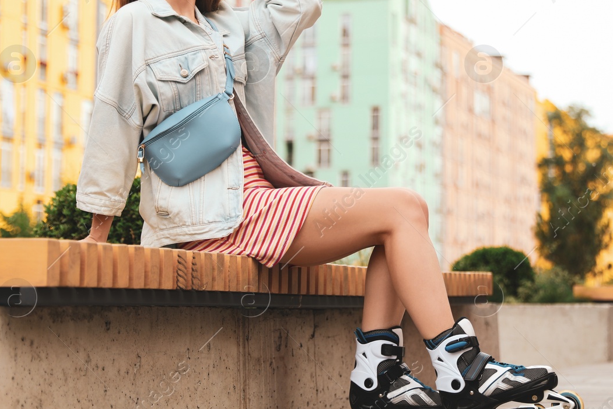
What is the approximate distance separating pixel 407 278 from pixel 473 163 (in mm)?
75591

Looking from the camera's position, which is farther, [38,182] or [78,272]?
[38,182]

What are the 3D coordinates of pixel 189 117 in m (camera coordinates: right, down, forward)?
(-0.41, -0.30, 3.72)

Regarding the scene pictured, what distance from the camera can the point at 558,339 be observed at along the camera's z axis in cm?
999

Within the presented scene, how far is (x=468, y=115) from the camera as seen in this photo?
253 feet

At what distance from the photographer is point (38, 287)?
9.15ft

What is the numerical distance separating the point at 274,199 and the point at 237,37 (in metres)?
0.79

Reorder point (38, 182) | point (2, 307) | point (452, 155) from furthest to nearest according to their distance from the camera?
point (452, 155) → point (38, 182) → point (2, 307)

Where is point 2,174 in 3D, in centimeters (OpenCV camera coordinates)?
(-1137, -115, 4024)

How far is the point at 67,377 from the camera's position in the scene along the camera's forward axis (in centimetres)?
304

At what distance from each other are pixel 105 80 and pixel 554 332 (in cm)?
720

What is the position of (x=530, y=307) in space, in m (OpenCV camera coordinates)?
(2.17, 0.99, 10.13)

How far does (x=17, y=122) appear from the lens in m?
40.8

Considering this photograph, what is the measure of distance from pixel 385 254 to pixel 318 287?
2.10ft

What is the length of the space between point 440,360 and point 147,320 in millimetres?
959

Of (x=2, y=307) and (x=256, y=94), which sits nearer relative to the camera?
(x=2, y=307)

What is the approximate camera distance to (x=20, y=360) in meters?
2.85

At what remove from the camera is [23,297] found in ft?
9.13

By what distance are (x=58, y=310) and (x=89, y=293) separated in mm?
109

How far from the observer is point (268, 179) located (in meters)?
4.00

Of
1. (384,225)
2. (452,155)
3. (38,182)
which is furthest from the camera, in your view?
(452,155)

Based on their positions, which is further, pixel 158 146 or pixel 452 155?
pixel 452 155

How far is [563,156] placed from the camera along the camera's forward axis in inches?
2385
